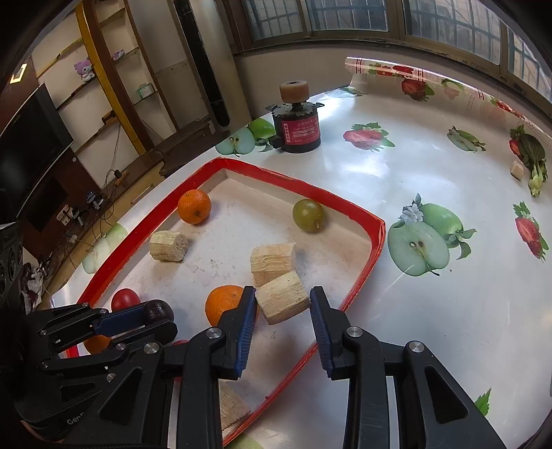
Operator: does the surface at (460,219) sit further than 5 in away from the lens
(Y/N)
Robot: Y
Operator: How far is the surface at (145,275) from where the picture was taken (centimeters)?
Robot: 18.6 cm
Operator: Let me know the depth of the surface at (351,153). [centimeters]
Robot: 23.9 cm
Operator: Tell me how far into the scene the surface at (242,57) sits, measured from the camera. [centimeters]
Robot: 133.0 cm
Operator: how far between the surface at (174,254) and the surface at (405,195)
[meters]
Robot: 0.230 m
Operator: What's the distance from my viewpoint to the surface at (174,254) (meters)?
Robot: 0.177 m
